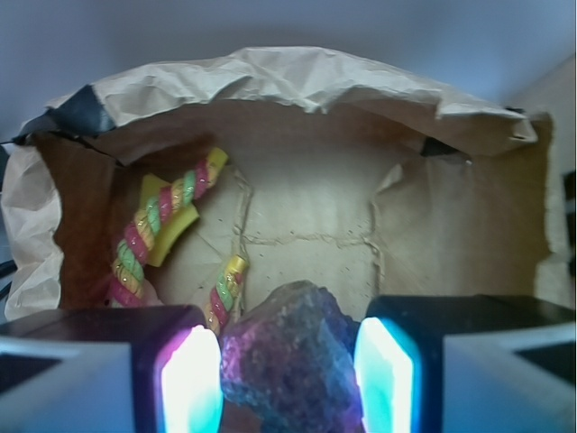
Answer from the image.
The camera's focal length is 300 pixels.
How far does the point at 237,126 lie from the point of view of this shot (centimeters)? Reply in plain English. The point at 237,126 sits 21.4cm from the camera.
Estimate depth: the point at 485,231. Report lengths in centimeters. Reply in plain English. The distance between the lens and the point at 485,231 is 20.3cm.
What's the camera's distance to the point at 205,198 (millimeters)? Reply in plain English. The estimated depth of the point at 205,198 from the camera is 229mm.
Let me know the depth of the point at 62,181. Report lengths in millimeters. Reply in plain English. The camera is separated from the point at 62,181 by 159mm.
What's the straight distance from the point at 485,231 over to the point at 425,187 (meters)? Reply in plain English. The Euclidean distance from the point at 485,231 to the point at 425,187 measures 0.054m.
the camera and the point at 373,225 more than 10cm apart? yes
